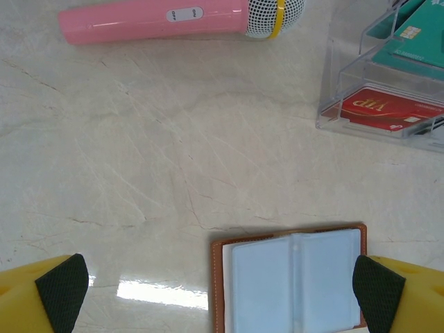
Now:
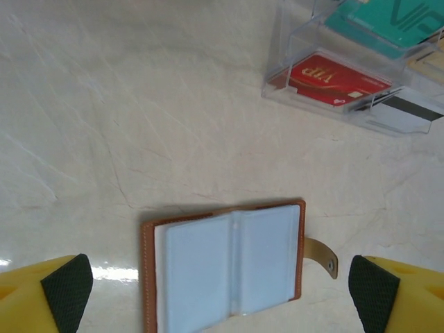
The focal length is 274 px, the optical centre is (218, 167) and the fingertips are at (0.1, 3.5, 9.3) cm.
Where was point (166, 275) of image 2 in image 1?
[233, 289]
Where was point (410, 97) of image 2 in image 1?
out of view
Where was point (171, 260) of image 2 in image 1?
[236, 276]
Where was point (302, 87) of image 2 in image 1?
[355, 117]
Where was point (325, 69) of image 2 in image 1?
[375, 100]
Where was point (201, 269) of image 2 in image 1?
[264, 286]
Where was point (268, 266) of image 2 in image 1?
[329, 289]
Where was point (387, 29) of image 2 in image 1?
[438, 57]
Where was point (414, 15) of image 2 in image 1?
out of view
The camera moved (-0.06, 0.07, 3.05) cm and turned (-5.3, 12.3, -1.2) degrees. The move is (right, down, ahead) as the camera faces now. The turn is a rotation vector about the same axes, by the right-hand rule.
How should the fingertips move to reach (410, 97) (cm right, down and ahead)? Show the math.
Match in image 1: out of view, so can't triangulate
Depth ~ 23.5 cm
Right of the camera ~ 16.8 cm
Down from the camera ~ -6.1 cm
Offset = (right, down, depth) - fingertips = (16.8, -6.1, 23.5) - (0.1, 3.5, 9.3) = (16.7, -9.6, 14.2) cm
Between the fingers? no
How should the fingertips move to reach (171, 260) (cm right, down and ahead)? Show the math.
Match in image 1: (236, 276)
Lens distortion: small, but the parallax is too slight for a reliable depth
Depth ~ 20.7 cm
Right of the camera = (x - centre x) * depth / focal length = (171 - 218) * 20.7 / 274 = -3.6 cm
Down from the camera = (y - centre y) * depth / focal length = (260 - 167) * 20.7 / 274 = 7.0 cm
Offset = (right, down, depth) - fingertips = (-3.6, 7.0, 20.7) - (0.1, 3.5, 9.3) = (-3.7, 3.5, 11.4) cm
Between the fingers? no
